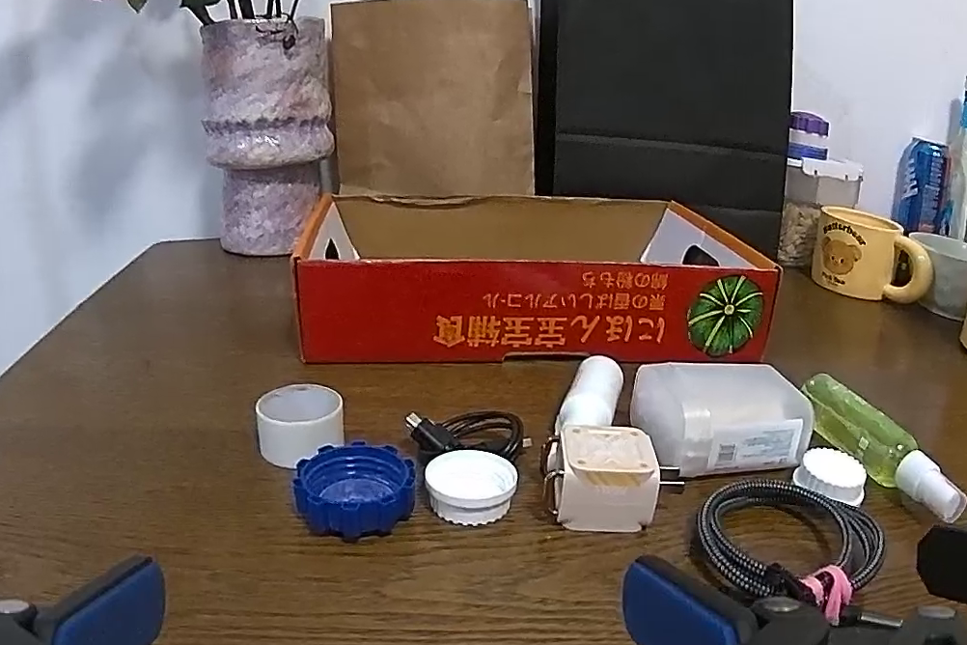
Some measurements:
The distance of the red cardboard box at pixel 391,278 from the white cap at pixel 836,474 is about 280 millimeters.
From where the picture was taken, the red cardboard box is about 440 millimeters away.
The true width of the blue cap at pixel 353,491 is 52 millimeters.
